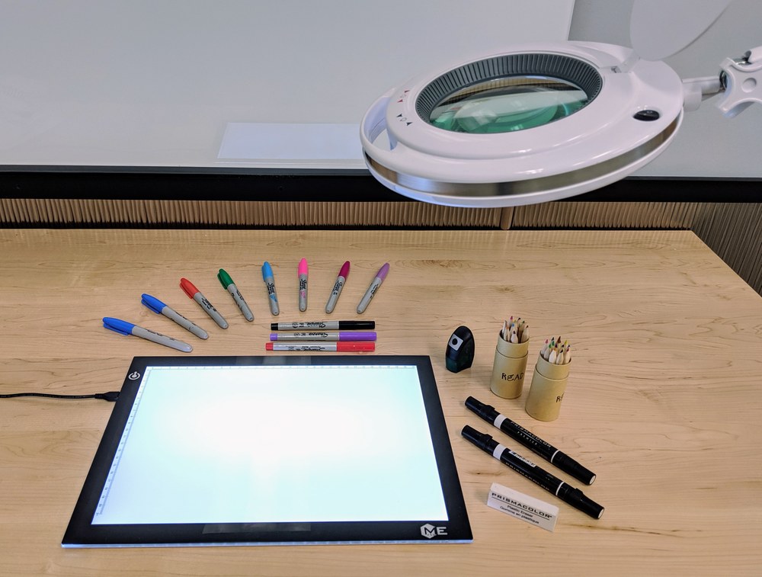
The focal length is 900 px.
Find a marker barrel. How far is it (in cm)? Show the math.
Pixel: (322, 347)
Endpoints: (264, 347), (375, 347)
Size in the image = 375 - 264 = 111 px
Physical size: about 13.0 cm
Depth = focal length * physical size / size in the image = 900 * 13.0 / 111 = 105.4 cm
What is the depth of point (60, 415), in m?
0.959
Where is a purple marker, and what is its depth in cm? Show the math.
Pixel: (324, 336)
Endpoints: (270, 336), (375, 335)
Size in the image = sqrt((375 - 270)^2 + (336 - 335)^2) = 105 px
Physical size: about 12.5 cm
Depth = focal length * physical size / size in the image = 900 * 12.5 / 105 = 107.1 cm
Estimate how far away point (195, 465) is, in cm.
91.1
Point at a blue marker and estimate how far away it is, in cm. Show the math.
Pixel: (145, 334)
Endpoints: (103, 320), (192, 349)
Size in the image = sqrt((192 - 103)^2 + (349 - 320)^2) = 94 px
Physical size: about 11.1 cm
Depth = focal length * physical size / size in the image = 900 * 11.1 / 94 = 106.3 cm
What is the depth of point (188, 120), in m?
1.237
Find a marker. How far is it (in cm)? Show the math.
Pixel: (534, 473)
Endpoints: (464, 429), (601, 514)
Size in the image = sqrt((601 - 464)^2 + (514 - 429)^2) = 161 px
Physical size: about 16.2 cm
Depth = focal length * physical size / size in the image = 900 * 16.2 / 161 = 90.6 cm
